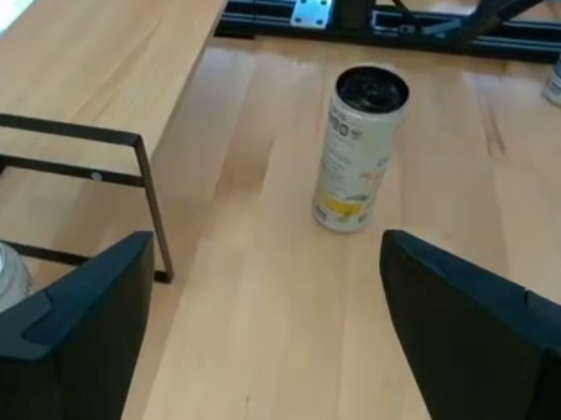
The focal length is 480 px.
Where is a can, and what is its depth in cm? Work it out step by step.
Position in the image: (359, 150)
Edge pixels: (324, 137), (391, 159)
Size in the image = sqrt((391 - 324)**2 + (159 - 137)**2) = 71 px
Actual size ~ 5.5 cm
Depth = focal length * actual size / size in the image = 480 * 5.5 / 71 = 37.2 cm
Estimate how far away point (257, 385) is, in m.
0.36
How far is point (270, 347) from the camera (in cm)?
38.3
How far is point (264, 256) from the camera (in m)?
0.44
